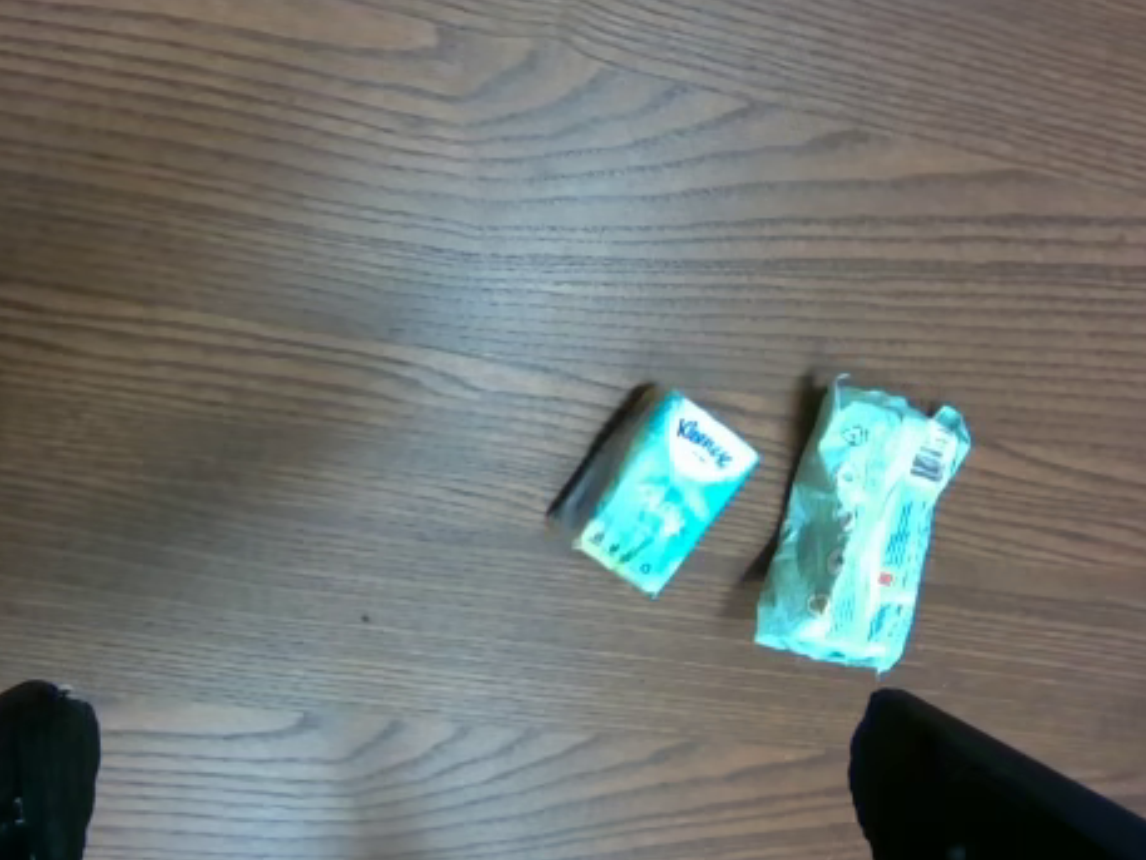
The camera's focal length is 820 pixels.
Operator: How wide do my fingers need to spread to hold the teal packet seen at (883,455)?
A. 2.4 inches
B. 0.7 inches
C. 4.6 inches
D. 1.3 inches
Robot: A.
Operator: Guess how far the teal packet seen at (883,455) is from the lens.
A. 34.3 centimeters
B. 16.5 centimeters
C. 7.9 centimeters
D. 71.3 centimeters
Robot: A.
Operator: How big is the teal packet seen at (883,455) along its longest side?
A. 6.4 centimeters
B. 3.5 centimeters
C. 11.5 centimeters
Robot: C.
